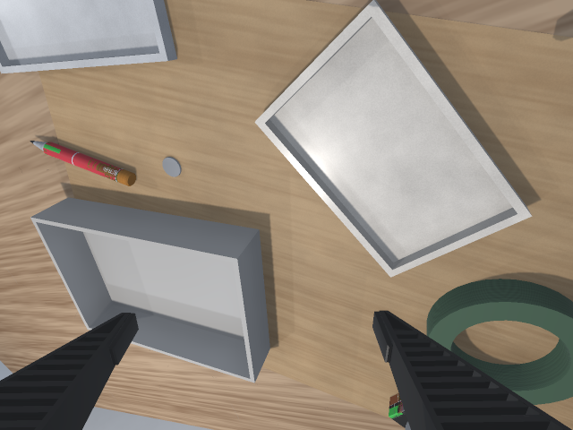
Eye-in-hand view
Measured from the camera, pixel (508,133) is 19.4cm away.
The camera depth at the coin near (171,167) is 29.0cm.
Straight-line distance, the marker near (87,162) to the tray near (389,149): 27.2cm.
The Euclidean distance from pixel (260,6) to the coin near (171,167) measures 14.9cm.
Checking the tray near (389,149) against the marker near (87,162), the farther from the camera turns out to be the marker.
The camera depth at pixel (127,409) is 63.3cm.
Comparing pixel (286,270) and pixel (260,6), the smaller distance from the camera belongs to pixel (260,6).
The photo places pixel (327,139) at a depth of 23.0cm.
